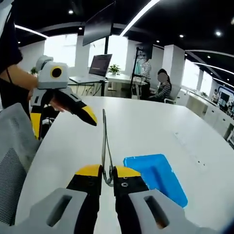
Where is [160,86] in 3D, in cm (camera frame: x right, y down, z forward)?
(95.8, -66.1, 203.8)

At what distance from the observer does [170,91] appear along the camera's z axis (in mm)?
1943

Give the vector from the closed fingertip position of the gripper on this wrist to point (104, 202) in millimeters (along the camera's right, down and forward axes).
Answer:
(-16, 123, 41)

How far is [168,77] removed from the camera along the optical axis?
186.1cm

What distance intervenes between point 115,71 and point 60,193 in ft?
10.947

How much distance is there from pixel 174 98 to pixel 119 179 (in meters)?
2.501

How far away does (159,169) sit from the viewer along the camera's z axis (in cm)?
24.7

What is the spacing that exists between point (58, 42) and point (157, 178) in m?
5.291

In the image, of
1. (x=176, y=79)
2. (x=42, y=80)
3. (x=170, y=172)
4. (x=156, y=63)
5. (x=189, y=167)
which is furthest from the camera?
(x=156, y=63)

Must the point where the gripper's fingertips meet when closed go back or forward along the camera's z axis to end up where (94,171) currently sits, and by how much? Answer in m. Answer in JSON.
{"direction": "back", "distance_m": 0.036}

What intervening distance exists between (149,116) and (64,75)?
511 mm

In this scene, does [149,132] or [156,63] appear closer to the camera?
[149,132]

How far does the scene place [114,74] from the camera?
2.944 metres

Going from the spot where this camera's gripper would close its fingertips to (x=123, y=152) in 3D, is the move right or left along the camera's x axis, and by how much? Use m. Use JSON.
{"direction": "right", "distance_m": 0.027}

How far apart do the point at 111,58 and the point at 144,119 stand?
0.597 metres

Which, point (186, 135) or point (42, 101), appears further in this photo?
point (186, 135)

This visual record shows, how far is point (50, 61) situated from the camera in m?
0.165

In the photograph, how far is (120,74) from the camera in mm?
3395

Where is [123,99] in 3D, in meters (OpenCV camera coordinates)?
(0.053, -0.137, 0.806)

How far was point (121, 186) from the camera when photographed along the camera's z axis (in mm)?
69

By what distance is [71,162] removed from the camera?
0.248 metres

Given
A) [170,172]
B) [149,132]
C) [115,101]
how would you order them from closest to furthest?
[170,172] → [149,132] → [115,101]

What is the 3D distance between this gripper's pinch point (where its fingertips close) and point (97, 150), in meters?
0.197

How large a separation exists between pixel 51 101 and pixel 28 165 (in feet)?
0.734

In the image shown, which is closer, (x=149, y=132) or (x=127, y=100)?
(x=149, y=132)

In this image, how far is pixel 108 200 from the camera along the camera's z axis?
0.173 meters

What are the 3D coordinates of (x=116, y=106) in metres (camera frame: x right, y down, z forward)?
(-0.001, -0.063, 0.650)
